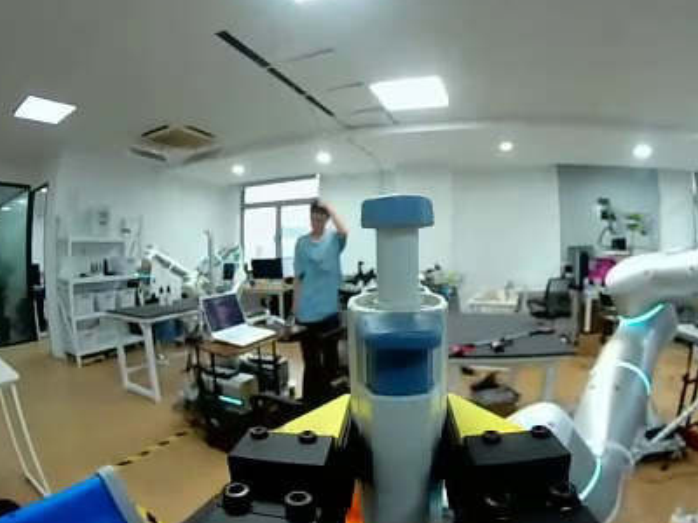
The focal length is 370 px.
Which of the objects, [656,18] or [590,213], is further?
[590,213]

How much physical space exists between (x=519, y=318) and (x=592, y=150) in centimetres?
289.5

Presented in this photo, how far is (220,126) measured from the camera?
367.6 cm

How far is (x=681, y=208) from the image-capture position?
3.89m

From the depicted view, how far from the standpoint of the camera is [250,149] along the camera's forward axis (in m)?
4.34

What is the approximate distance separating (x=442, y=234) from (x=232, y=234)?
12.256 ft

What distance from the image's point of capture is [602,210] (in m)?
1.82

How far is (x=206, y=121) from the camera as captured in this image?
3.47m

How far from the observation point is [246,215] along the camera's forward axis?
641.1 cm

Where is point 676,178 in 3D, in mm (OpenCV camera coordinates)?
(4921, -1299, 3905)

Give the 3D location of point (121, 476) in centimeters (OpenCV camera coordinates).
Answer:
(-138.4, 123.5, 159.5)

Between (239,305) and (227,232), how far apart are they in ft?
14.24

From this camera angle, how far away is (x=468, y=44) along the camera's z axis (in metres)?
2.11

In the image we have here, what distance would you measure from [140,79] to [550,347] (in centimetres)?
337.9

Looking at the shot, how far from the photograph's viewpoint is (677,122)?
8.351ft

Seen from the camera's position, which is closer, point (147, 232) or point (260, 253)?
point (147, 232)

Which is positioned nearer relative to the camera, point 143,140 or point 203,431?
point 203,431
